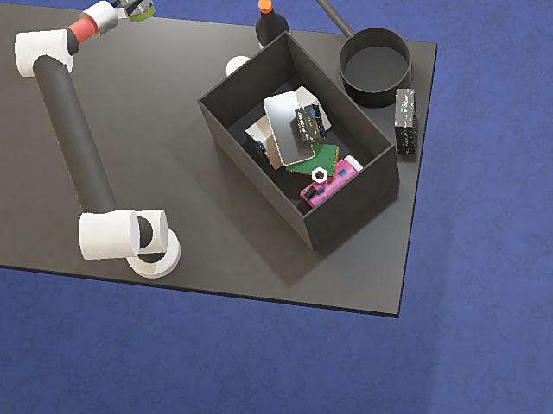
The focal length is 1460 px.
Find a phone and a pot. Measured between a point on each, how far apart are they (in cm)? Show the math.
Phone: at (287, 128), depth ≈ 328.8 cm
Pot: at (371, 62), depth ≈ 349.4 cm
Gap across the image ≈ 26.6 cm
Depth gap = 349.4 - 328.8 = 20.6 cm
Distance = √(gap across the image² + depth gap²) = √(26.6² + 20.6²) = 33.6 cm
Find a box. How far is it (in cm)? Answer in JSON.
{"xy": [405, 122], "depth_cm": 325.5}
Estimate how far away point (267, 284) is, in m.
3.337
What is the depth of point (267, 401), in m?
4.195
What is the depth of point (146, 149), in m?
3.494
